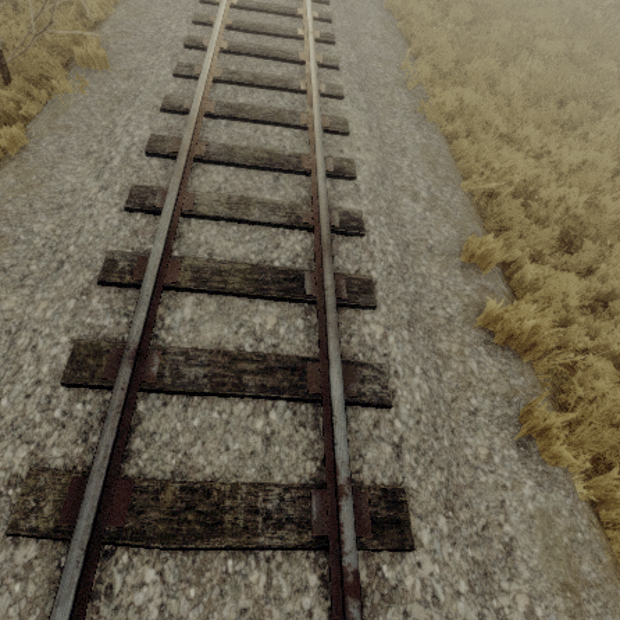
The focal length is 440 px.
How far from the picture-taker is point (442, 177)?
20.0 ft

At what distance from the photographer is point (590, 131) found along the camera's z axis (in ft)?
25.2

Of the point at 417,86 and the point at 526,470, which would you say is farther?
the point at 417,86

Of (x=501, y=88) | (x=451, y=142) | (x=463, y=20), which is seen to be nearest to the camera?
(x=451, y=142)

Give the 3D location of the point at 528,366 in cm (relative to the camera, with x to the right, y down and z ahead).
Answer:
(208, 54, 439)

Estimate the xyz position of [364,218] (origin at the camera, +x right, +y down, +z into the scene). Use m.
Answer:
(0.60, -1.01, 4.99)

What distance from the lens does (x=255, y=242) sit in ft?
14.6

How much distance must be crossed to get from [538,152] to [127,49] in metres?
6.93

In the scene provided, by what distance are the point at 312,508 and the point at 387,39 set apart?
902 centimetres

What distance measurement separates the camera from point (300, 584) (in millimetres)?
2705

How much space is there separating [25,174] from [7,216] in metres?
0.70

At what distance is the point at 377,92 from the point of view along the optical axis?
7.31m

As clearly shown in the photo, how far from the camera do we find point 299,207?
4819 mm

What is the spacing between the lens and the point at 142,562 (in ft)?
8.57

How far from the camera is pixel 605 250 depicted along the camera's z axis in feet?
19.9

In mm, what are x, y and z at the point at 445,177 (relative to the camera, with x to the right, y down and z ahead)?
(1814, -1798, 6123)

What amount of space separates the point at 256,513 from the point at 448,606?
130cm

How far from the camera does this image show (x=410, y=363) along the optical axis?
391 centimetres

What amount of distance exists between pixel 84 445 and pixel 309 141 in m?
4.37

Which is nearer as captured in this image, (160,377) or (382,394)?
(160,377)

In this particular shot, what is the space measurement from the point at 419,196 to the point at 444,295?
163 cm

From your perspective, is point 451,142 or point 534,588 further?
point 451,142

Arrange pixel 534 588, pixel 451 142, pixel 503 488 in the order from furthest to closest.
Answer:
pixel 451 142 → pixel 503 488 → pixel 534 588
